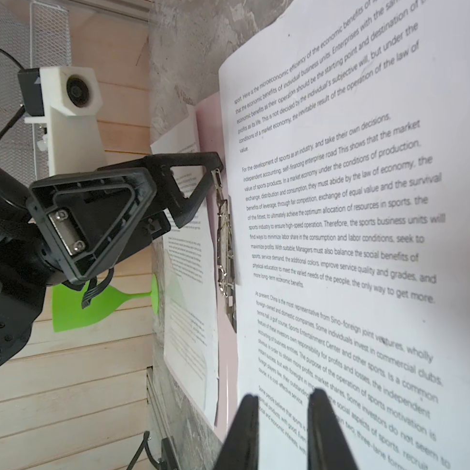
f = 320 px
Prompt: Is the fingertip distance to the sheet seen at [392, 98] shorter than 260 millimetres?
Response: Yes.

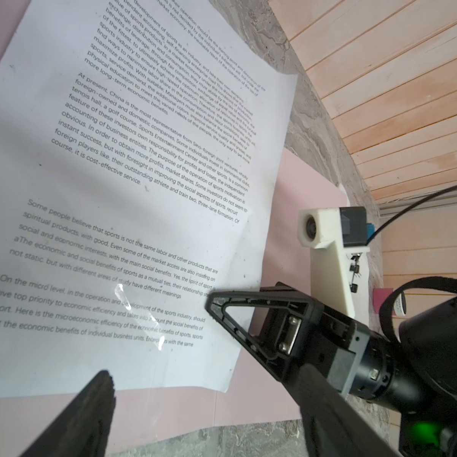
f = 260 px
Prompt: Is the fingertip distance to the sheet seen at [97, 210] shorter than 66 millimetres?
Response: No.

